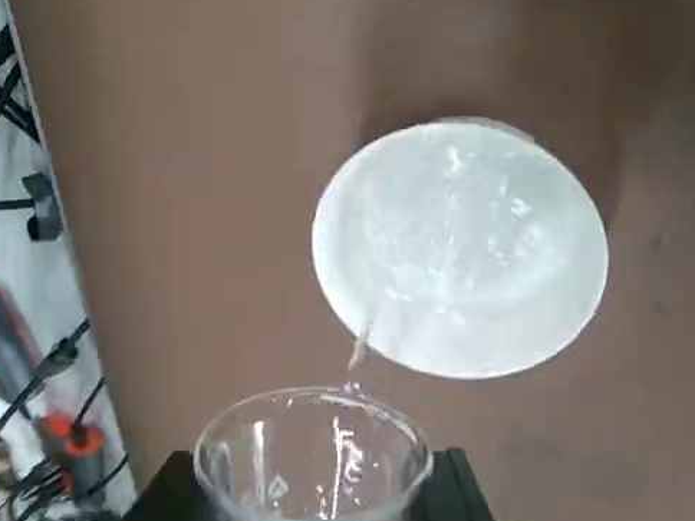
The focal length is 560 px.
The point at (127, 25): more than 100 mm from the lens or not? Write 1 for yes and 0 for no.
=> 1
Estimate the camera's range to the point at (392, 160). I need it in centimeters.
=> About 21.6 cm from the camera.
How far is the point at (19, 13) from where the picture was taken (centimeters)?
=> Somewhere near 28.4 cm.
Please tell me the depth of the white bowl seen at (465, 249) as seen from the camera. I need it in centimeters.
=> The white bowl seen at (465, 249) sits about 23.8 cm away.
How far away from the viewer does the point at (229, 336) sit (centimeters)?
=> About 35.6 cm.
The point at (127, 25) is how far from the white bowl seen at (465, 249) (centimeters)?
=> About 19.0 cm.
